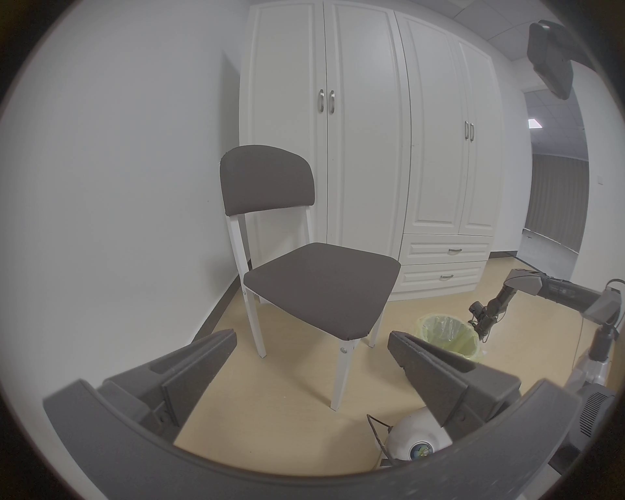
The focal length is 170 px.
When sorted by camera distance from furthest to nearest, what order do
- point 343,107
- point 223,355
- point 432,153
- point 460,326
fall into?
point 432,153 → point 343,107 → point 460,326 → point 223,355

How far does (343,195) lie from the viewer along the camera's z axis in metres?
0.746

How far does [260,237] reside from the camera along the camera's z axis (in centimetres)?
81.9

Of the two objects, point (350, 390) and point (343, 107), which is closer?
point (350, 390)

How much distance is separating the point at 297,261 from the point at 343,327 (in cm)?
29.4

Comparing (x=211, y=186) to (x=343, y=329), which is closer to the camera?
(x=343, y=329)

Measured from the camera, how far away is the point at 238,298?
3.418 feet

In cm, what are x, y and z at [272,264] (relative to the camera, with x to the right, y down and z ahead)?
(-12.4, 4.3, 52.3)

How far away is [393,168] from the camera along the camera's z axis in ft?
2.277

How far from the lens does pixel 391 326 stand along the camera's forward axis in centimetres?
80.1

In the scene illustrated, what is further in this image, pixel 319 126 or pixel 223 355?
pixel 319 126

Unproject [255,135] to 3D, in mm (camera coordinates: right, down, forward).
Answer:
(-252, -509, 639)

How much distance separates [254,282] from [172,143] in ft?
2.079

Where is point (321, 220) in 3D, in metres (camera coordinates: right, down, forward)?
(0.043, -0.142, 0.790)

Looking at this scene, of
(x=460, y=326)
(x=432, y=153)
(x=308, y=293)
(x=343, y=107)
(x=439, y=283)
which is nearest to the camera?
(x=308, y=293)

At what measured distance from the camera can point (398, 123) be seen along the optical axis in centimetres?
61.1

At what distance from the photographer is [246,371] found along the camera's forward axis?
0.572 metres

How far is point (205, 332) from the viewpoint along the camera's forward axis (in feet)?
2.267

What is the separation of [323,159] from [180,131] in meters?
0.631

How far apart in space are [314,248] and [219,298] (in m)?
0.650

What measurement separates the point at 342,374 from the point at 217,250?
34.20 inches

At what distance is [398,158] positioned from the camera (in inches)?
26.58

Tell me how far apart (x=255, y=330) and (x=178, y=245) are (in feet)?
1.493
